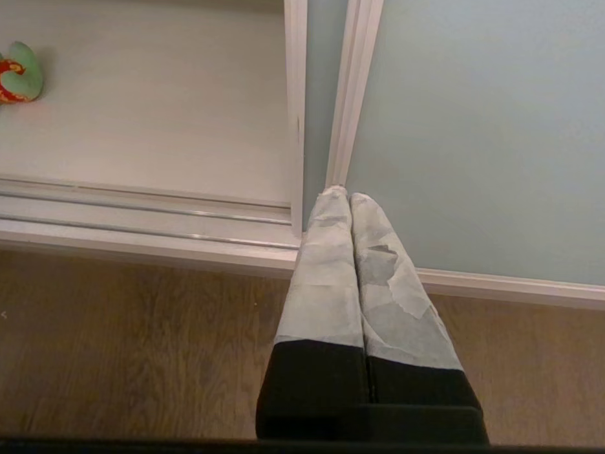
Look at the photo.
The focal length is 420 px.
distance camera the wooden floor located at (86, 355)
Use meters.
0.674 meters

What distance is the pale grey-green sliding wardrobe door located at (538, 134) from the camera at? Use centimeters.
32.6 centimeters

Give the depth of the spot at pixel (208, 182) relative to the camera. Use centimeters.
71.1 centimeters

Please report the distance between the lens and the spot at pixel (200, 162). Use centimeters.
72.4 centimeters

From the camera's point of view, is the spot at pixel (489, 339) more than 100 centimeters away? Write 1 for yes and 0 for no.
0

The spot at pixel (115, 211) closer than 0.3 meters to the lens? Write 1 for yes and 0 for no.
0

